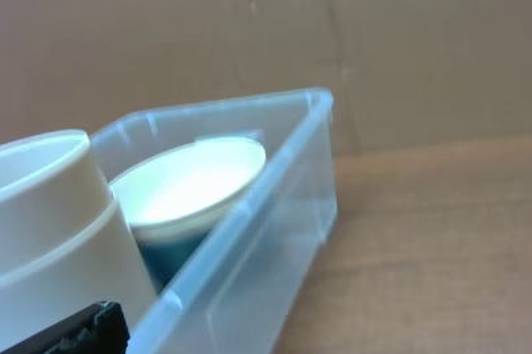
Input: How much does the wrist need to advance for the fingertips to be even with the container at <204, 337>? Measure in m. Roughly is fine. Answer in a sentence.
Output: Measured along the approach axis, the fingertips are short of the container at <204, 337> by 0.10 m.
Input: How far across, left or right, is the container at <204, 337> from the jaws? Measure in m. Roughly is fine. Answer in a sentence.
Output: The lateral move that lines the hand up with the container at <204, 337> is 0.07 m to the left.
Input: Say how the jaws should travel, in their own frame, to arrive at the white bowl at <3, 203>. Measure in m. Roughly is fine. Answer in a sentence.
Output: Measured from the fingertips in the gripper's frame, the white bowl at <3, 203> lies 0.15 m to the left, 0.03 m down and 0.11 m forward.
